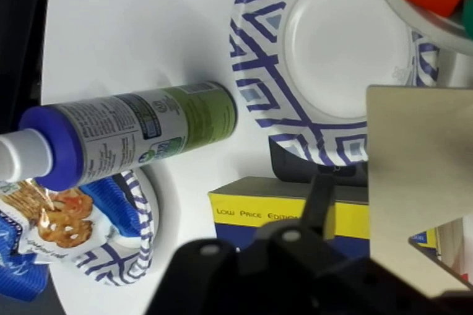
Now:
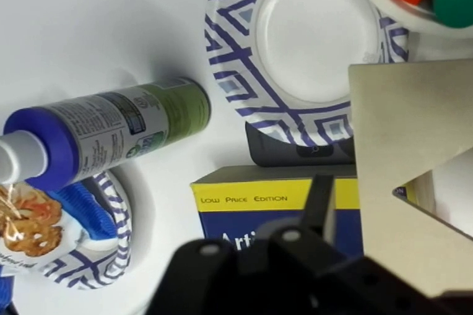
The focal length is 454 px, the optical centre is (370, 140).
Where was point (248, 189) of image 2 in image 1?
[262, 205]
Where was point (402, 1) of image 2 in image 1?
[430, 12]
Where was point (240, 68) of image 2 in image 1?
[264, 76]
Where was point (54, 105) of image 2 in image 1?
[67, 105]
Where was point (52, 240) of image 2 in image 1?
[83, 233]
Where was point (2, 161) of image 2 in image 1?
[4, 159]
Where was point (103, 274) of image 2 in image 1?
[126, 272]
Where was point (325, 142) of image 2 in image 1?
[343, 162]
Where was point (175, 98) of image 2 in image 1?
[198, 103]
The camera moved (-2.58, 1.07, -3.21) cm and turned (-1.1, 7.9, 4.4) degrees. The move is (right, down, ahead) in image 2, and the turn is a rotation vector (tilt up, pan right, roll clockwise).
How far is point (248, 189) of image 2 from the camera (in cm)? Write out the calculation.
Match in image 1: (262, 205)
Lens distortion: small
Corrected for the turn = (262, 205) rotated by (1.1, -7.9, -4.4) degrees = (199, 210)
Shift in x = 199 − 248 = -49 px
Pixels from centre = 199 − 370 = -171 px
Depth = (focal length × move right − pixels from centre × move ahead) ÷ shift = (454 × (-2.58) − (-171) × (-3.21)) ÷ (-49) = (-1171.32 − 548.91) ÷ (-49) = -1720.23 ÷ (-49) = 35.1 cm
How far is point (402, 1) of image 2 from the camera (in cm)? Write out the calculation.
Match in image 1: (430, 12)
Lens distortion: small
Corrected for the turn = (430, 12) rotated by (1.1, -7.9, -4.4) degrees = (357, 2)
Shift in x = 357 − 402 = -45 px
Pixels from centre = 357 − 370 = -13 px
Depth = (focal length × move right − pixels from centre × move ahead) ÷ shift = (454 × (-2.58) − (-13) × (-3.21)) ÷ (-45) = (-1171.32 − 41.73) ÷ (-45) = -1213.05 ÷ (-45) = 27.0 cm
